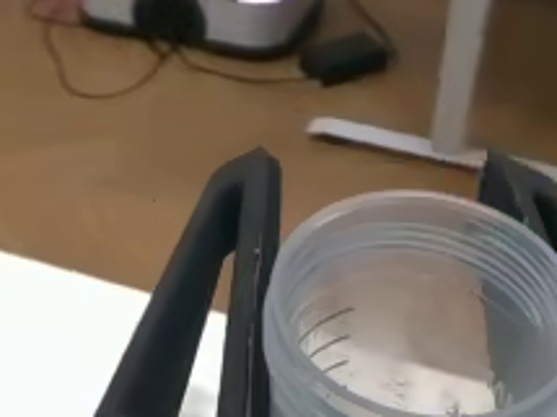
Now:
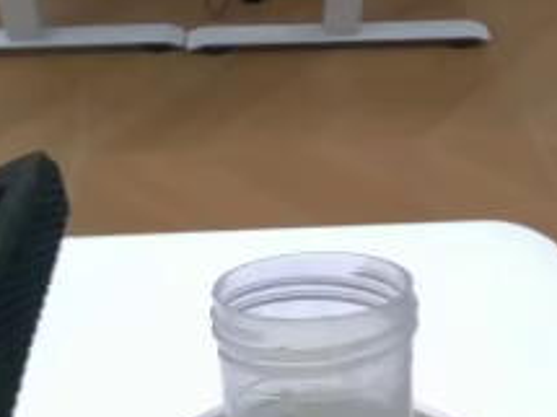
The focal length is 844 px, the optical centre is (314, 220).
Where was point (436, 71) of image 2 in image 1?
out of view
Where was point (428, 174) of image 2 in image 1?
out of view
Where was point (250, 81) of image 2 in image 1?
out of view
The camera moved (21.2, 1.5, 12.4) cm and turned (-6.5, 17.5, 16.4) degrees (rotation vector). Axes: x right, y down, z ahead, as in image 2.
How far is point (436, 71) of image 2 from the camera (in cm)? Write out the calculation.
In image 1: out of view, so can't triangulate
Estimated depth ~ 160.3 cm
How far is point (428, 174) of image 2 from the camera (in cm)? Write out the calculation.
In image 1: out of view, so can't triangulate
Estimated depth ~ 139.7 cm
